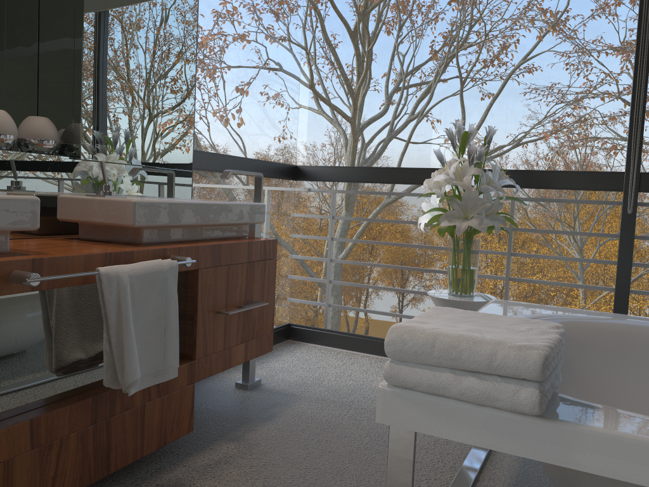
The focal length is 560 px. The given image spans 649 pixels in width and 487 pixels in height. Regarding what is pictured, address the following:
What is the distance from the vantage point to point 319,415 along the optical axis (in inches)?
90.9

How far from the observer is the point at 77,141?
6.56ft

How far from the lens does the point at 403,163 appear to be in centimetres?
539

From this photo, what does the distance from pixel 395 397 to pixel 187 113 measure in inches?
69.7

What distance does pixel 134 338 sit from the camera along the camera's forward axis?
1531mm

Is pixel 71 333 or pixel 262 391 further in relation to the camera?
pixel 262 391

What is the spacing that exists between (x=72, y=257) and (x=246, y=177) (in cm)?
1370

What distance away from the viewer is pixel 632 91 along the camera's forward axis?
260cm

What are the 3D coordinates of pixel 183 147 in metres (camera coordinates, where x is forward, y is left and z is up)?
(2.49, 0.63, 0.40)

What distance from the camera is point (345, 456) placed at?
195cm

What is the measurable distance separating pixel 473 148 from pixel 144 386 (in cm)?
159

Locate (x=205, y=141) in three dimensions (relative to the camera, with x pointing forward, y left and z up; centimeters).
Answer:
(482, 102, 82)

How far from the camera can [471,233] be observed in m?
2.55

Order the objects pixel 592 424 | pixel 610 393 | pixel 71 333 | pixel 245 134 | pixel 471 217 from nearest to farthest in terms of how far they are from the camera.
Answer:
1. pixel 592 424
2. pixel 71 333
3. pixel 610 393
4. pixel 471 217
5. pixel 245 134

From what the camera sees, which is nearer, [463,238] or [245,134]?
[463,238]

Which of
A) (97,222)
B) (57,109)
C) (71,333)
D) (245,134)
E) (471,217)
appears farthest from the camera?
(245,134)

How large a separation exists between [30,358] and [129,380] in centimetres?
25

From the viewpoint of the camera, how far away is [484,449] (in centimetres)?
201

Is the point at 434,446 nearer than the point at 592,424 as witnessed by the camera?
No

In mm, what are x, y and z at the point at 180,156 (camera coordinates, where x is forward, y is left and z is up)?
(2477, 635, 359)

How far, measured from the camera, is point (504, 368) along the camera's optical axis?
3.40ft

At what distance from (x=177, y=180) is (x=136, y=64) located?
0.52 m

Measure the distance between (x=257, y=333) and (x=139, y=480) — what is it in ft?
2.39
